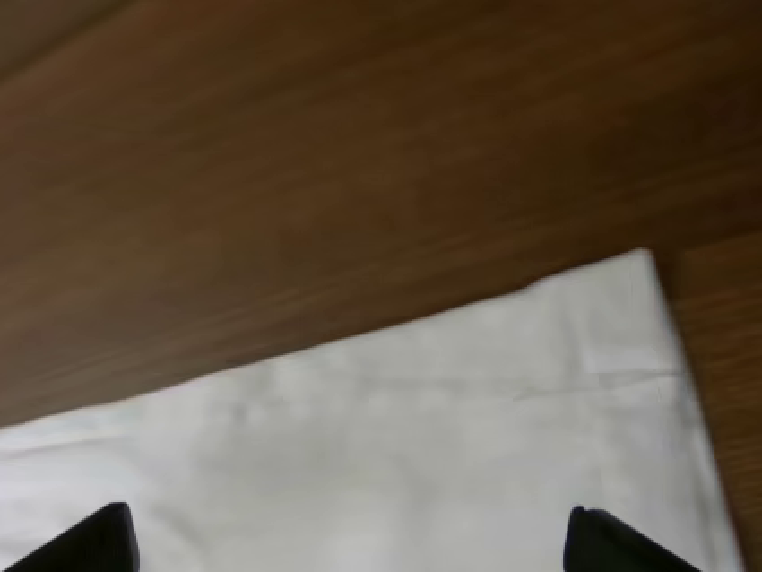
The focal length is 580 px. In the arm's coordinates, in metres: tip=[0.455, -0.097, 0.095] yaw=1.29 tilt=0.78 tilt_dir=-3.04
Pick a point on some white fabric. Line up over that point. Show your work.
White fabric: pixel (352, 477)
Going straight down, the gripper lands at: (473, 512)
Offset right in the picture ≈ -0.043 m
Offset up in the picture ≈ 0.012 m
Picture right, in the arm's axes = (cos(yaw), sin(yaw)) = (cos(1.29), sin(1.29)) = (0.277, 0.961)
Picture up, in the arm's axes = (-sin(yaw), cos(yaw)) = (-0.961, 0.277)
Move = offset right × picture right + offset up × picture up = -0.043 × (0.277, 0.961) + 0.012 × (-0.961, 0.277) = (-0.023, -0.038) m
New position = tip + move = (0.455, -0.097) + (-0.023, -0.038) = (0.432, -0.135) m
Length of the move = √((-0.023)² + (-0.038)²) = 0.044 m
Lined up already (within 0.02 m)? 0.044 ≥ 0.02, so no
